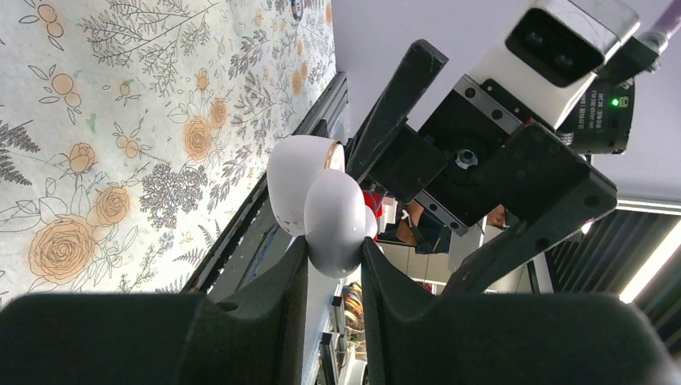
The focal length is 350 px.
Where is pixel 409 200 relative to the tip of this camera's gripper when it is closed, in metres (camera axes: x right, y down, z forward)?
(0.051, -0.015, 0.099)

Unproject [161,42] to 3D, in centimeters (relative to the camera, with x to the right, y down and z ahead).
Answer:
(-14.1, -12.1, 26.8)

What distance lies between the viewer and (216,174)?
35.7cm

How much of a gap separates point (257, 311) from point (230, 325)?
26mm

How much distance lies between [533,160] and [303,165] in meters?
0.14

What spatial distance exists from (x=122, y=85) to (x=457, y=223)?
25.5 cm

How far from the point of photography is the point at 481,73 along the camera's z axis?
0.20 m

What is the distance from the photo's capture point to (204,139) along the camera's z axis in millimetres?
332

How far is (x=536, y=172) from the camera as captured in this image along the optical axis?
0.20 m

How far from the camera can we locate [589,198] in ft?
0.59

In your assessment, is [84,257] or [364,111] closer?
[84,257]

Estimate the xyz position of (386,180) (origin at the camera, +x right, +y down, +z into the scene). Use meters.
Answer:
(0.032, -0.011, 0.249)

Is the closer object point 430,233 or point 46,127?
point 46,127

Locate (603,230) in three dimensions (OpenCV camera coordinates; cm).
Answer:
(258.2, 34.0, 337.4)

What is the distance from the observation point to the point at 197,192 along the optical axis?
1.085 ft

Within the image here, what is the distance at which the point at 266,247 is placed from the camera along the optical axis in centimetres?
49.1

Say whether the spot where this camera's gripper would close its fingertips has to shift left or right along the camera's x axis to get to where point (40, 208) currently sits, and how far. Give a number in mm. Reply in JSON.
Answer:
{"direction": "left", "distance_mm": 169}

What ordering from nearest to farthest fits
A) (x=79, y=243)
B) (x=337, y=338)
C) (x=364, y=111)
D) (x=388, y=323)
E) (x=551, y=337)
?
1. (x=551, y=337)
2. (x=388, y=323)
3. (x=79, y=243)
4. (x=364, y=111)
5. (x=337, y=338)

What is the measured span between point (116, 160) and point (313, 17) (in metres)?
0.46

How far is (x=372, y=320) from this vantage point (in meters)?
0.10

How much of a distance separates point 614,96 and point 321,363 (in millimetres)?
866

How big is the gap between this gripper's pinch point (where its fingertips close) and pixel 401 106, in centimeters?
9.4

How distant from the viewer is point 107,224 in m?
0.24

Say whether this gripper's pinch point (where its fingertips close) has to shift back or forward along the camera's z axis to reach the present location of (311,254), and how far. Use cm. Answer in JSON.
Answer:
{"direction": "back", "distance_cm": 1.9}

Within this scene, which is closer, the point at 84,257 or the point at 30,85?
the point at 30,85

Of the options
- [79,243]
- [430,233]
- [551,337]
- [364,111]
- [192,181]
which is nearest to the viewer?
[551,337]

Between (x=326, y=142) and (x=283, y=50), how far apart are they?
0.40 m
